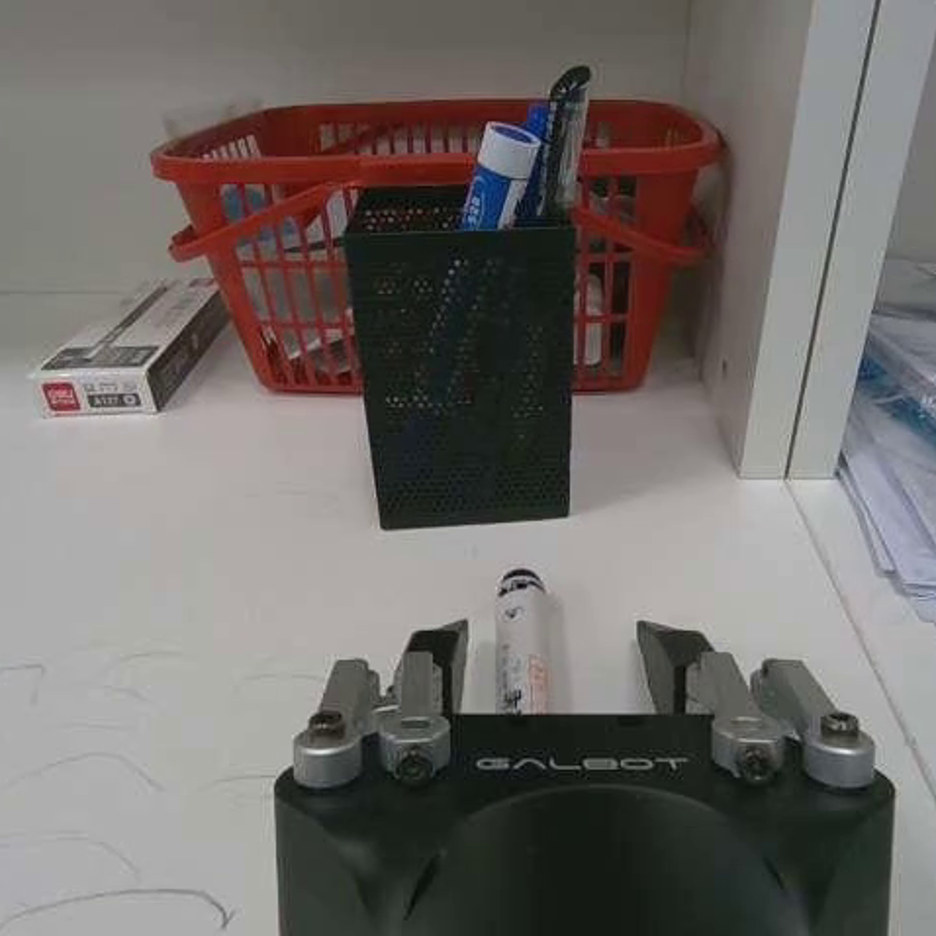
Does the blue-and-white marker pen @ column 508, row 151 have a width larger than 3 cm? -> no
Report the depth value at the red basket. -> Looks like 31 cm.
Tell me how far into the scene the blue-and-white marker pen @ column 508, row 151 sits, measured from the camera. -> I'd say 22 cm.
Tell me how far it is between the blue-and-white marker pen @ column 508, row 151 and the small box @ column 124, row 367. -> Straight line: 24 cm.
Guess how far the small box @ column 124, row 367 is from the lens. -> Approximately 37 cm.
